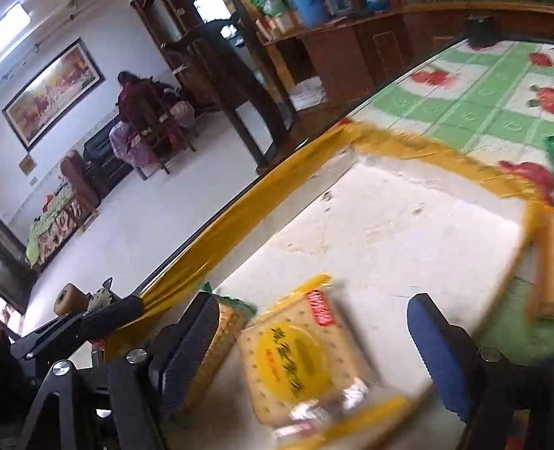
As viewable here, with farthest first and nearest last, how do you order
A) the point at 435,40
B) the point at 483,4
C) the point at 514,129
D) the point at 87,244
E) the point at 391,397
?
the point at 87,244 > the point at 435,40 > the point at 483,4 > the point at 514,129 > the point at 391,397

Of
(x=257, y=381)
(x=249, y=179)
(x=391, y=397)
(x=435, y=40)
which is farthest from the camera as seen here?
(x=249, y=179)

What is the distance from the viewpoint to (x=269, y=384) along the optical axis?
0.14 m

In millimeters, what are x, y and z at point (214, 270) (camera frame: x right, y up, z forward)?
(-53, -38, 238)

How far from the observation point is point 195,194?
2.23 metres

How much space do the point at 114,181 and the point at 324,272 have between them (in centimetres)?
440.0

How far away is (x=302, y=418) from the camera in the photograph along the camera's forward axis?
123 millimetres

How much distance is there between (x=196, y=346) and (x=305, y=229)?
163mm

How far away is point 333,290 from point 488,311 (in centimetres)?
10.1

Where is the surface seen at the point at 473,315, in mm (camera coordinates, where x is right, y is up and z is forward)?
(107, -52, 129)

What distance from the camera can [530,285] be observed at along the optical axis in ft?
0.39

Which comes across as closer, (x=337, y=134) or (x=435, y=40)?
(x=337, y=134)

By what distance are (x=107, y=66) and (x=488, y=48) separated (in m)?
5.01

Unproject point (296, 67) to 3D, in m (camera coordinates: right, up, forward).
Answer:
(0.114, 1.102, 1.822)

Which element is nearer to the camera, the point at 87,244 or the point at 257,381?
the point at 257,381

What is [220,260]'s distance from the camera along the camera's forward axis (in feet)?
0.78

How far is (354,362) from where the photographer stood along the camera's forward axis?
131 mm

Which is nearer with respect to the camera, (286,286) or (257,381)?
(257,381)

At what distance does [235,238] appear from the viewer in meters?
0.24

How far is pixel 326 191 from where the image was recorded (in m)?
0.26

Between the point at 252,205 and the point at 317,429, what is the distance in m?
0.17

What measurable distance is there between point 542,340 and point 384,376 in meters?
0.09

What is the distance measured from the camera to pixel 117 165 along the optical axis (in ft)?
12.36
